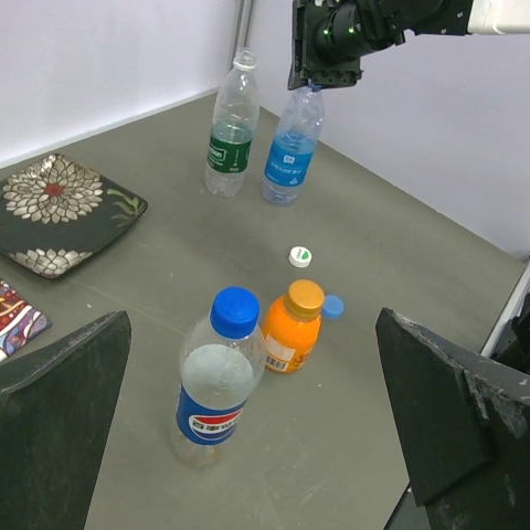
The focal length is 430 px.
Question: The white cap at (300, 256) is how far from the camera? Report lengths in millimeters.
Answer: 636 millimeters

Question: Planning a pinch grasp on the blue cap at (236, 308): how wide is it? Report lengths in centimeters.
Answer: 3.0 centimeters

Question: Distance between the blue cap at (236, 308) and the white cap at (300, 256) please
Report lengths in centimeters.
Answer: 37.8 centimeters

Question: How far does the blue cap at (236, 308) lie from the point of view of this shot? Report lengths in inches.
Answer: 10.6 inches

